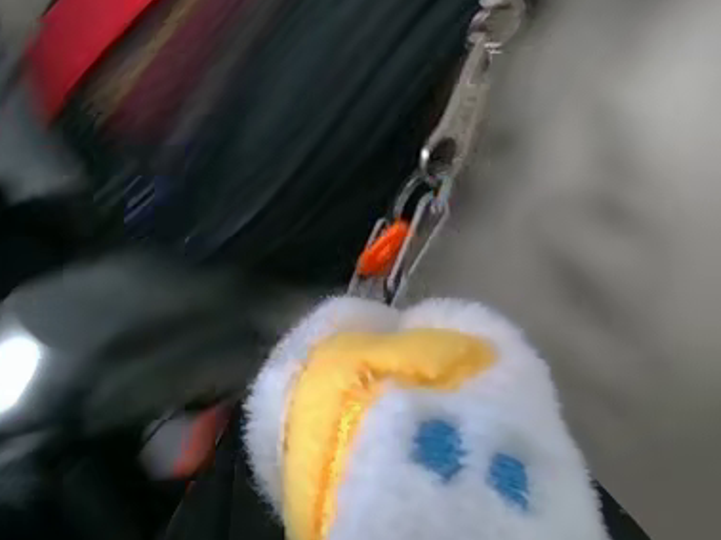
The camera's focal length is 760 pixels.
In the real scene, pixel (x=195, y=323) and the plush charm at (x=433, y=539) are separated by 6.7 cm, point to point.
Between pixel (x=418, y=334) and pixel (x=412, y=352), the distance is 0.4 cm.
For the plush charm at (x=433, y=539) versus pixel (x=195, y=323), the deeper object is pixel (x=195, y=323).
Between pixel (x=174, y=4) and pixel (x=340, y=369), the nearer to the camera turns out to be pixel (x=340, y=369).
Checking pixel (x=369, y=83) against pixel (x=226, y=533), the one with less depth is pixel (x=226, y=533).
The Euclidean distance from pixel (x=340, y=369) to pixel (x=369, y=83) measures 10.0 cm.
